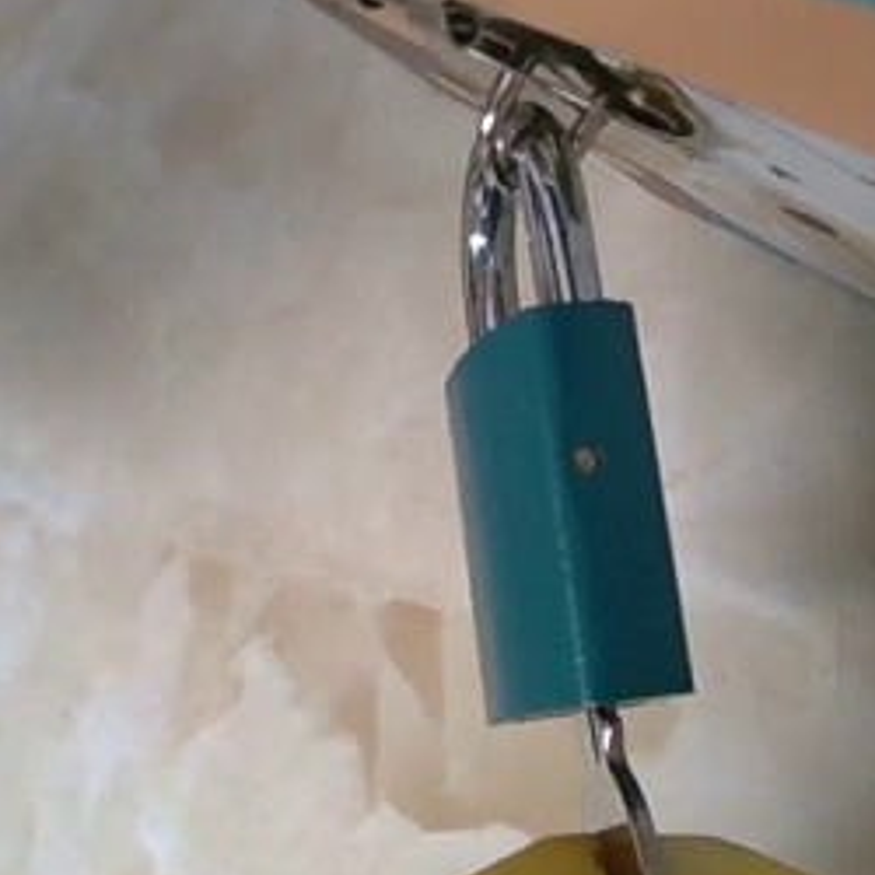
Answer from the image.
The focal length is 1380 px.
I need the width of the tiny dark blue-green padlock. Roughly 1.3 cm.
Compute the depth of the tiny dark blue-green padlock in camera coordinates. Roughly 8.2 cm.
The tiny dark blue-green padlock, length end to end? Roughly 4.0 cm.
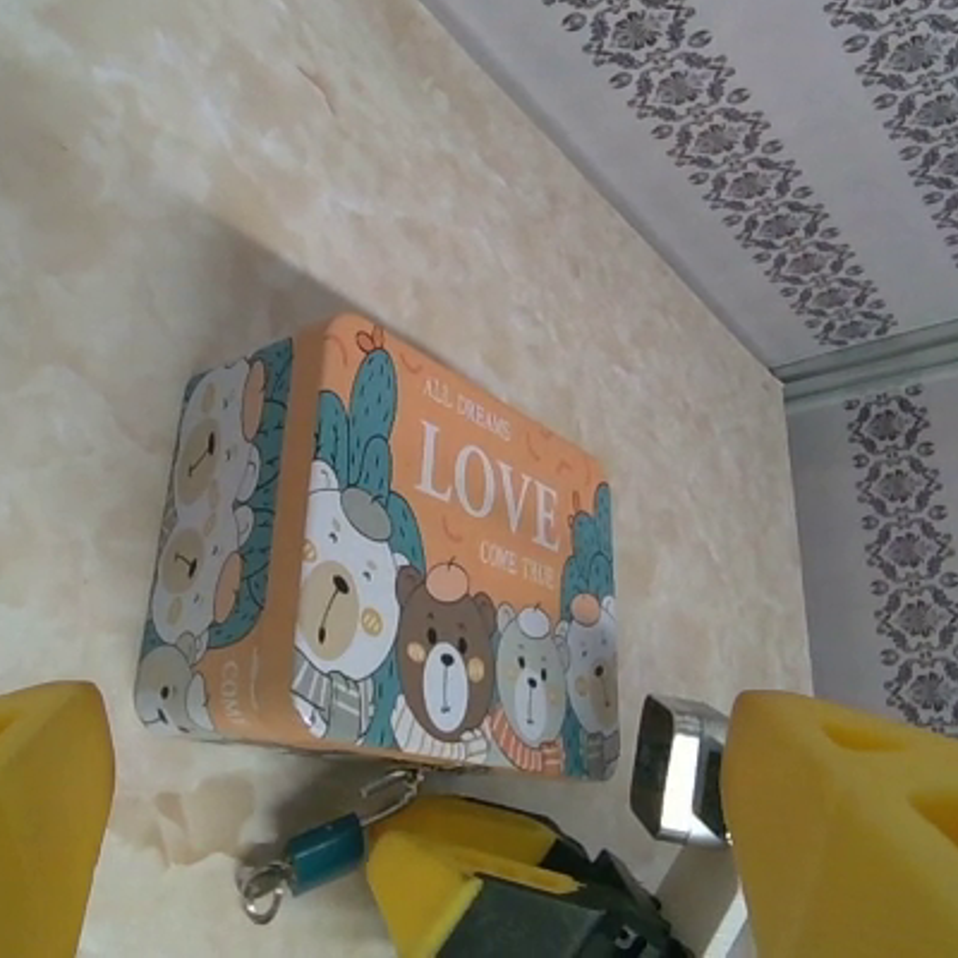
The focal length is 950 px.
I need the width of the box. Roughly 12.9 cm.
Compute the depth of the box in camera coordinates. Roughly 28.4 cm.
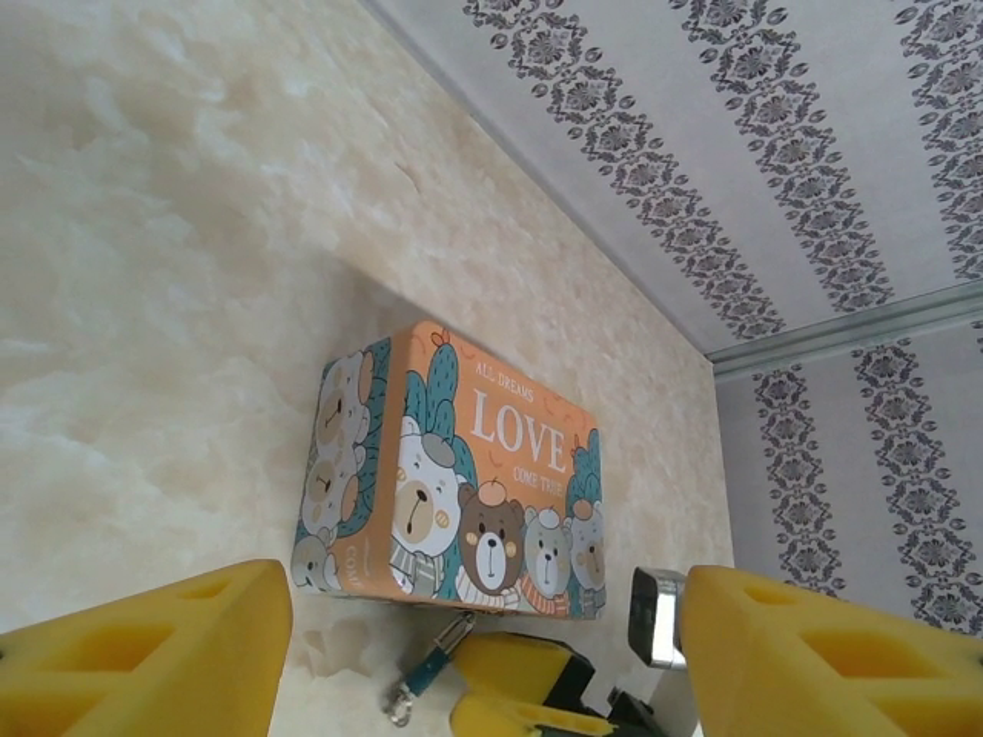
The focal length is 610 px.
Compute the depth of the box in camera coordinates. Roughly 28.1 cm.
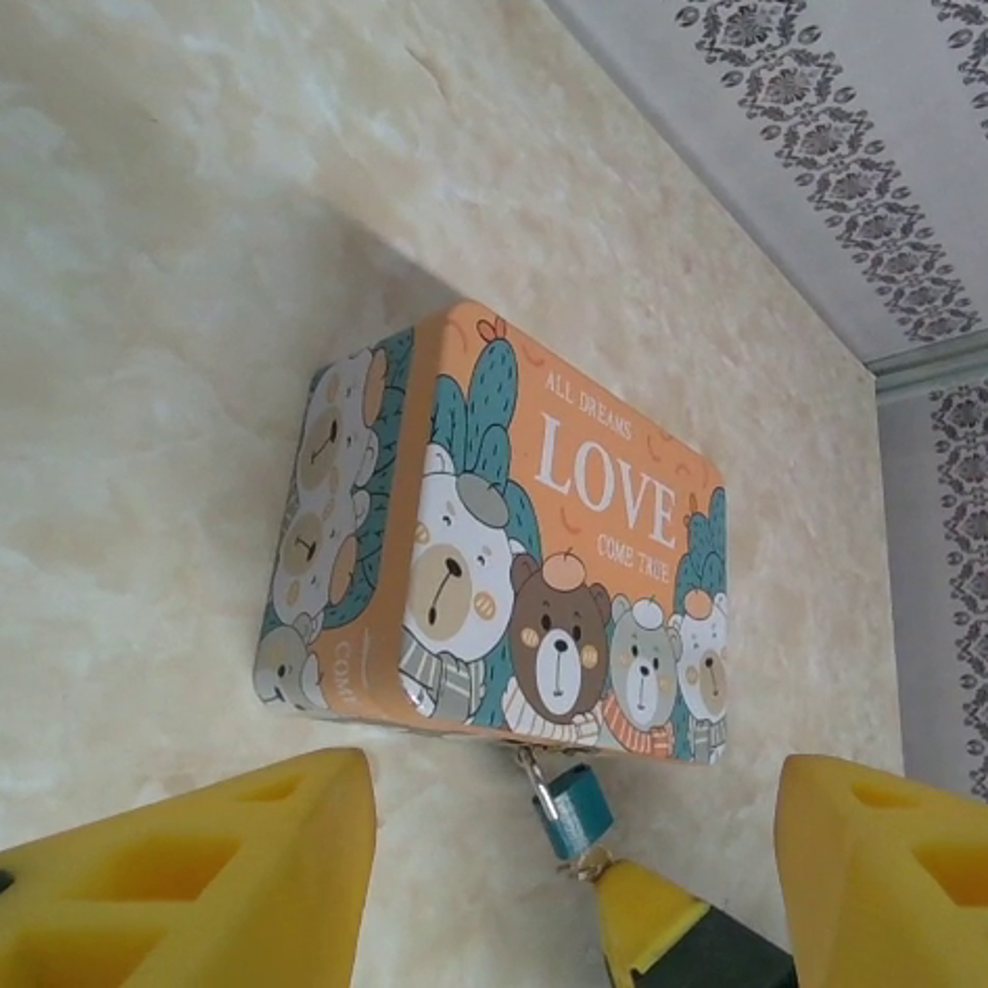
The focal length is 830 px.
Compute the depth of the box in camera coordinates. Roughly 24.8 cm.
